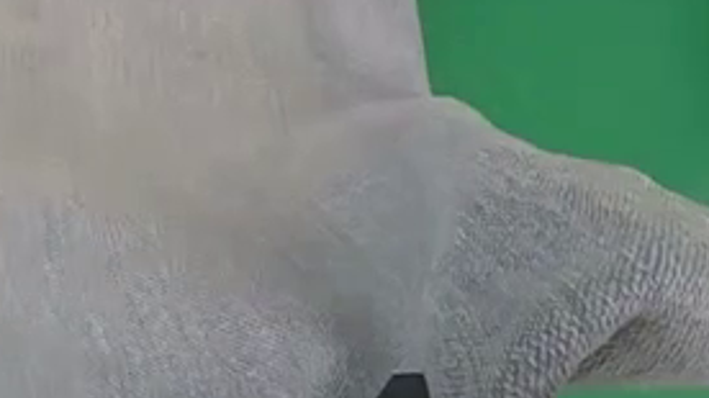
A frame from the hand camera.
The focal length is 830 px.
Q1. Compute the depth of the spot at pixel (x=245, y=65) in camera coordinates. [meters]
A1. 0.247 m.

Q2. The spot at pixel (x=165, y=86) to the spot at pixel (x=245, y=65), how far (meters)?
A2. 0.024 m.

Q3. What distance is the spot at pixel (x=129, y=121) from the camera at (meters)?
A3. 0.234 m.

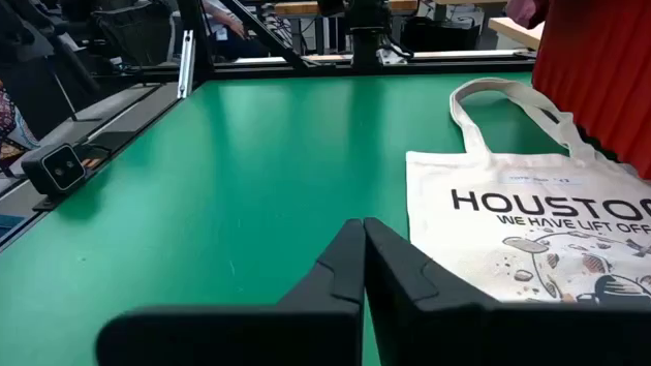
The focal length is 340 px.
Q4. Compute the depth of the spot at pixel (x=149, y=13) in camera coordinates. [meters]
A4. 0.773 m.

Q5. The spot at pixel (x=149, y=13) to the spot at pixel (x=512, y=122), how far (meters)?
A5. 0.803 m.

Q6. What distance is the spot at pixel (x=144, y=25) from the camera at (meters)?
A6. 0.779 m.

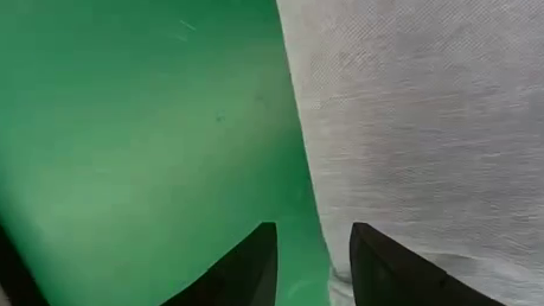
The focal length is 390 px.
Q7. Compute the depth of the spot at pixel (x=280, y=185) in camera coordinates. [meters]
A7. 0.172 m.

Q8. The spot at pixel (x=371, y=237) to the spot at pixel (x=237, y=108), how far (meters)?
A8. 0.098 m.

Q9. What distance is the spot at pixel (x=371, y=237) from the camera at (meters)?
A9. 0.091 m.

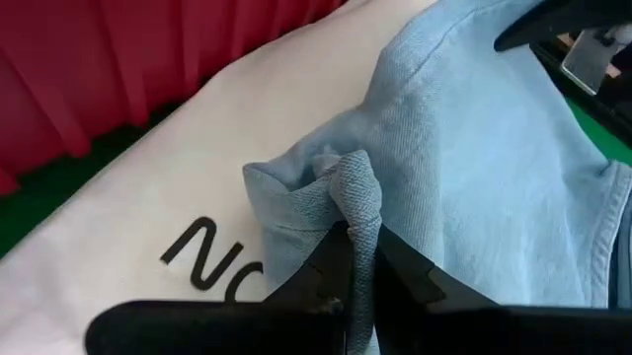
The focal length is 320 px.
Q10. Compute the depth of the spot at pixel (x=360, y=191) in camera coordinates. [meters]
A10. 0.094 m.

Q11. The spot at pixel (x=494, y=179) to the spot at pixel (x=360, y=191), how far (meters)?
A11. 0.161 m.

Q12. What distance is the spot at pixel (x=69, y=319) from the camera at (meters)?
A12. 0.138 m.

